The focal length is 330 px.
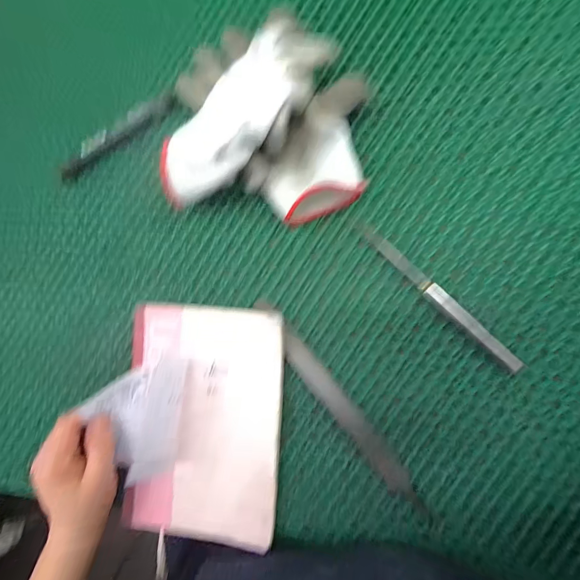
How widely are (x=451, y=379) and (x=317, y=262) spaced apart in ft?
0.509

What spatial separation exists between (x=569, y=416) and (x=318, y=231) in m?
0.258

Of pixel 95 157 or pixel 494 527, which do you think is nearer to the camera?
pixel 494 527

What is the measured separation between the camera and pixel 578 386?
0.267 m

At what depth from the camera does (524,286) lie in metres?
0.277

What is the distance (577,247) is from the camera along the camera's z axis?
273 mm

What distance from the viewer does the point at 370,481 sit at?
293mm

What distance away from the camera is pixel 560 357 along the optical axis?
27.0 cm

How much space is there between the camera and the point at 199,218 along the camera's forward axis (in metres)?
0.328

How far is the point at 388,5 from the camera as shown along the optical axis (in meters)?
0.306

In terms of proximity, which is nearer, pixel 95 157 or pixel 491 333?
pixel 491 333

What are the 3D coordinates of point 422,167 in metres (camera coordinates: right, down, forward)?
(0.118, -0.109, 0.294)

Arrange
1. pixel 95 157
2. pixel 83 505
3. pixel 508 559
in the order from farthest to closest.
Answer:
1. pixel 95 157
2. pixel 83 505
3. pixel 508 559

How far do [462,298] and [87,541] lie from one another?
0.394 m

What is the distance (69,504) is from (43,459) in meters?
0.046

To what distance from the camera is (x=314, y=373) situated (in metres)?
0.304

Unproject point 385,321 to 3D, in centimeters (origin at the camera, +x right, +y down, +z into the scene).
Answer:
(8.5, 2.8, 29.5)

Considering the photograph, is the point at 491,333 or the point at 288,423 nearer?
the point at 491,333

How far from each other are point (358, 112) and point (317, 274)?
0.504 ft

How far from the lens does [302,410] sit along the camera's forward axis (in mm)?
306

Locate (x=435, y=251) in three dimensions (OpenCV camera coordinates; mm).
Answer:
(128, -34, 290)

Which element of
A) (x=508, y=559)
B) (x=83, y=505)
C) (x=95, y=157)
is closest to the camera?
(x=508, y=559)

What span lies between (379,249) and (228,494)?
0.264 meters
